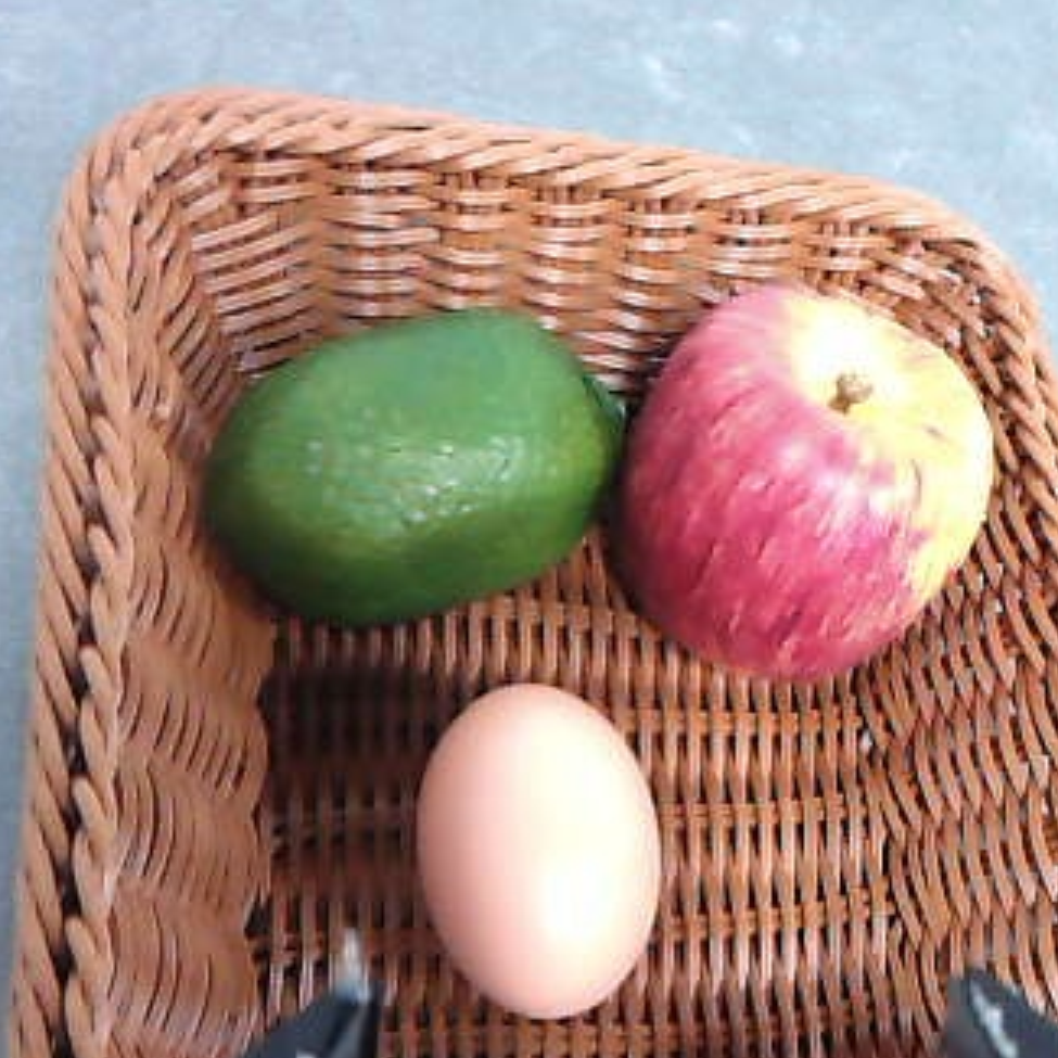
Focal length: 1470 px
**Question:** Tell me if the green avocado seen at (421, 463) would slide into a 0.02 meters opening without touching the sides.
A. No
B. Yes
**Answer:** A

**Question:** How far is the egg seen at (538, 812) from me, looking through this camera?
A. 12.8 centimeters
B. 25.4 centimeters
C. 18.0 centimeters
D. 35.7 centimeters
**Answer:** B

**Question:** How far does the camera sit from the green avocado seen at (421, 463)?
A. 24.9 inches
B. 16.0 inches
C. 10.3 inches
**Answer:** C

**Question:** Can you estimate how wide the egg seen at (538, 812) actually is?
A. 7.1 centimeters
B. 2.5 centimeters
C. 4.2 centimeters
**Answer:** C

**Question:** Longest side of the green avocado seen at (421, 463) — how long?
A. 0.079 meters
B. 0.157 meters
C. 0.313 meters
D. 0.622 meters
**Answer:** A

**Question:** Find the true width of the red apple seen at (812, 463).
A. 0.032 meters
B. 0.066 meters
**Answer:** B

